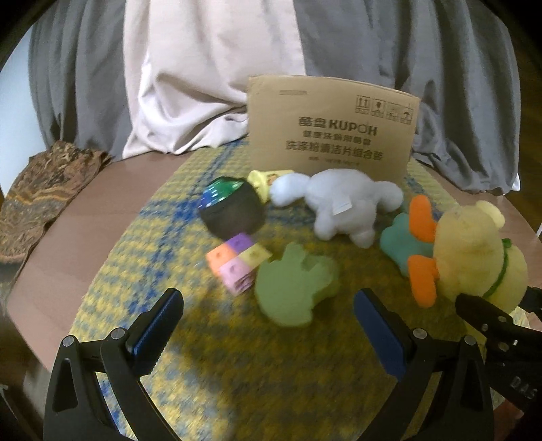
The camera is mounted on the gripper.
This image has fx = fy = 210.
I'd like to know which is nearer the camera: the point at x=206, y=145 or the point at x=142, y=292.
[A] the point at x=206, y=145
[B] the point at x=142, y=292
B
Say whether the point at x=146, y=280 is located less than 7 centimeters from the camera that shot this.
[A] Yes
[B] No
B
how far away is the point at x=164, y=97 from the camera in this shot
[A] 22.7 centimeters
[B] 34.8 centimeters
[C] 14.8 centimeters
B
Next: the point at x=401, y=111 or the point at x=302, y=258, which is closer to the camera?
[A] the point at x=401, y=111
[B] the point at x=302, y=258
B
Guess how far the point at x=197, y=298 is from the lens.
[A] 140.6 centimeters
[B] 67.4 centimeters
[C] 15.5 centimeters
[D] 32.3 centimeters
C
